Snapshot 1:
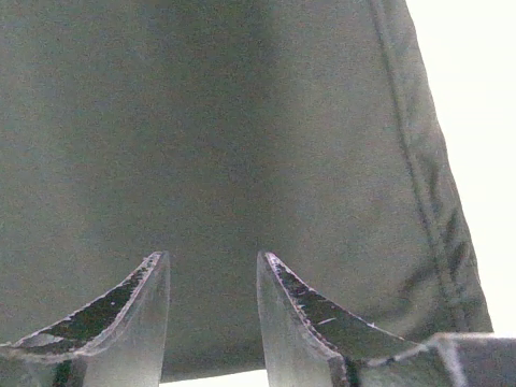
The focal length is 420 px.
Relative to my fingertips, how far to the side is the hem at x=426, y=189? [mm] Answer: Right: 106 millimetres.
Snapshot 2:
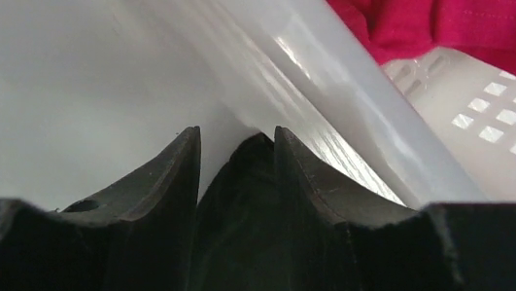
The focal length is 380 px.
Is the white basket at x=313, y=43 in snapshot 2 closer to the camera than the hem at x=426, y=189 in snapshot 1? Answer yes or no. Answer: Yes.
